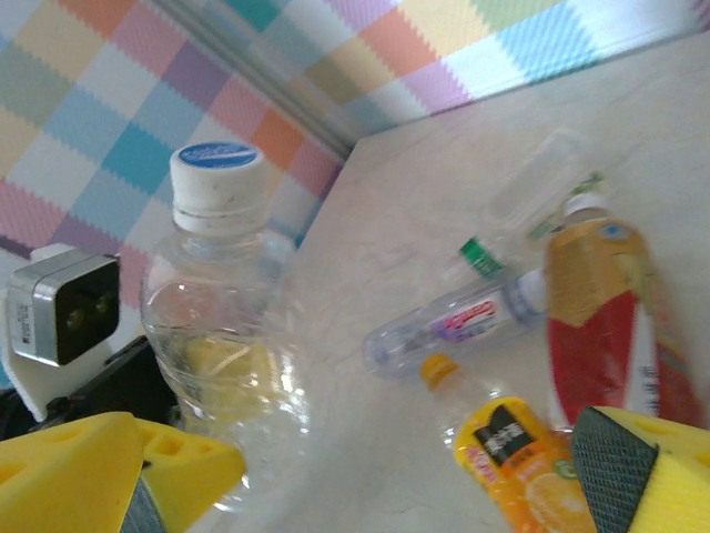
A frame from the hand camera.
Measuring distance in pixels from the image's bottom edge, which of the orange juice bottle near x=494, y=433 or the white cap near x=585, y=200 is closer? The orange juice bottle
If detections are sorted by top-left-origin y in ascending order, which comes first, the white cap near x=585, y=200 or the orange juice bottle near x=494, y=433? The white cap
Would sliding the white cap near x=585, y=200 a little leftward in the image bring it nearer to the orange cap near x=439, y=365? Yes
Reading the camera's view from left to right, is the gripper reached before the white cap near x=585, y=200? Yes
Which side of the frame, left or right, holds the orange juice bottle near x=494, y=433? Right
